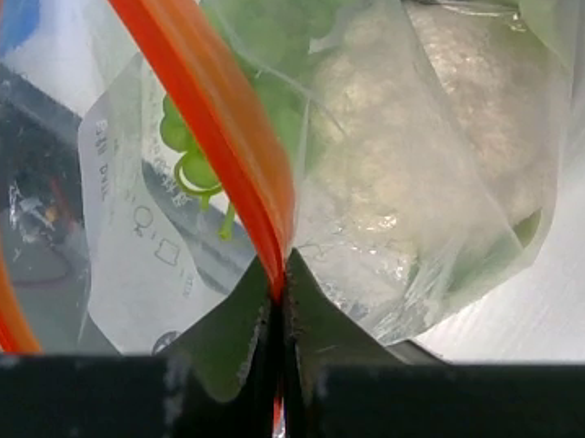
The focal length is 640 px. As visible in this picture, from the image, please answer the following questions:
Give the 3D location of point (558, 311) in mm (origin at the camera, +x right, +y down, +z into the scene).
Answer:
(141, 49, 343)

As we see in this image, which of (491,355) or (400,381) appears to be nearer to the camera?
(400,381)

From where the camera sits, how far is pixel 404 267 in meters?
0.283

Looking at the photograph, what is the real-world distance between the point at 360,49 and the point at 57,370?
0.238 metres

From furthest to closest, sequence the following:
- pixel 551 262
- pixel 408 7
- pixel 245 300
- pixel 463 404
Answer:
pixel 551 262 > pixel 408 7 > pixel 245 300 > pixel 463 404

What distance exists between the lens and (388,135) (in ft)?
0.863

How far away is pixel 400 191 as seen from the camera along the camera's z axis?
0.271 meters

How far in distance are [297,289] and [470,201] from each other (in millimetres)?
173

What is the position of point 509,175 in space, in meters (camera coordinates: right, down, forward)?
(0.091, -0.019, 0.267)

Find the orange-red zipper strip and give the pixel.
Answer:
(180, 36)

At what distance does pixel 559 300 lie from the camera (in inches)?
13.39

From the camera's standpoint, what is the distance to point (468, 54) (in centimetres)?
24.6

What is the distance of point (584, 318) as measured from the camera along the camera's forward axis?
1.107ft

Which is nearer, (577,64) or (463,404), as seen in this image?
(463,404)

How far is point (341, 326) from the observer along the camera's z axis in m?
0.097

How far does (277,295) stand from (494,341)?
29.3 cm

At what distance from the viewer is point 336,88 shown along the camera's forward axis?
0.852 feet
